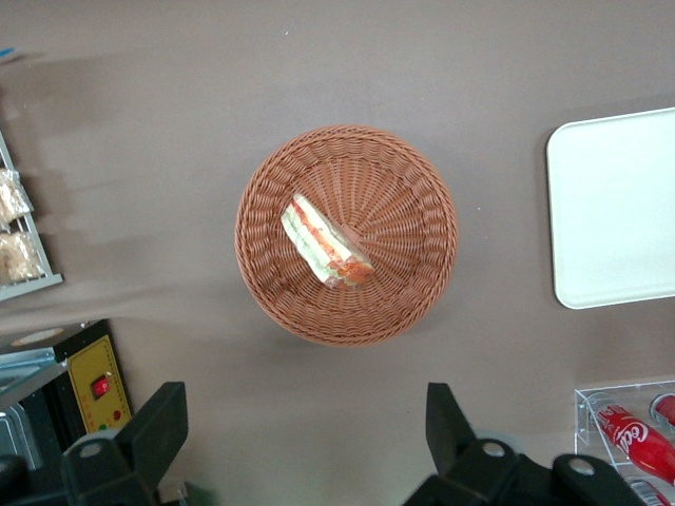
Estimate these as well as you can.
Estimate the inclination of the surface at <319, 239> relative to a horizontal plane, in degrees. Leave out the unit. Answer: 49
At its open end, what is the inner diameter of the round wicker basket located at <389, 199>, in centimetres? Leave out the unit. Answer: 27.2
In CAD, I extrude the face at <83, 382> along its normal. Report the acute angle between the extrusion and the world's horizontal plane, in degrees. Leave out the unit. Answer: 2
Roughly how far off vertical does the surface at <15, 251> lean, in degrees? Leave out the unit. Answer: 78
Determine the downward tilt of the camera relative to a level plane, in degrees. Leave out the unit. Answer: 81
